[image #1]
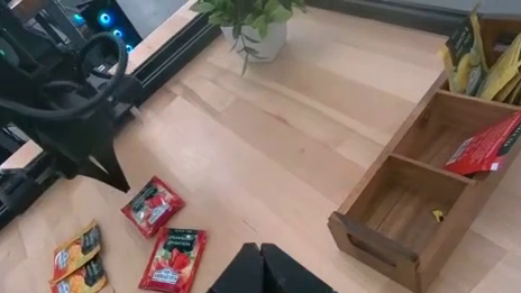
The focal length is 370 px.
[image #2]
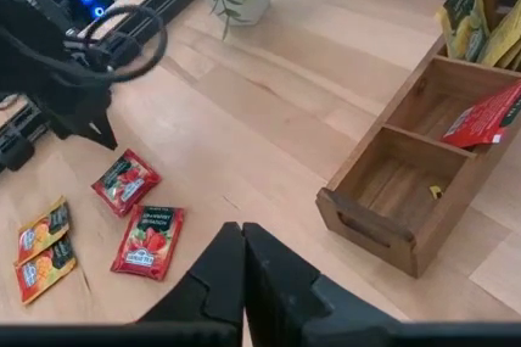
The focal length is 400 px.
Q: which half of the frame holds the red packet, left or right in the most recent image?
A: Left.
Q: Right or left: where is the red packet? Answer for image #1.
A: Left.
